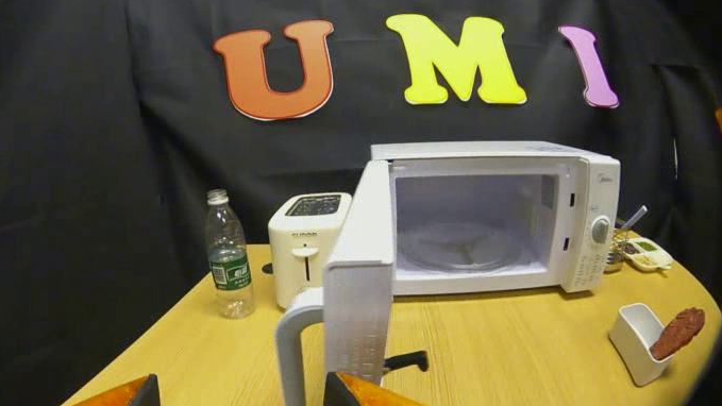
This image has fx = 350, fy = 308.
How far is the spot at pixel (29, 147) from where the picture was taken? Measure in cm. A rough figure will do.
44 centimeters.
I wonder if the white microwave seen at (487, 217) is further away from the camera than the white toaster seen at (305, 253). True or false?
True.
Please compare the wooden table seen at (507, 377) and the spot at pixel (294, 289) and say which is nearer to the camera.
The wooden table seen at (507, 377).
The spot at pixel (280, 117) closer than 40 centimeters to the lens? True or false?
False.
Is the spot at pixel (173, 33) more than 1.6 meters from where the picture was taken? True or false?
False.
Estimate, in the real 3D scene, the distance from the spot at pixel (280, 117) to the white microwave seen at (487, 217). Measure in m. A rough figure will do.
0.53 meters.
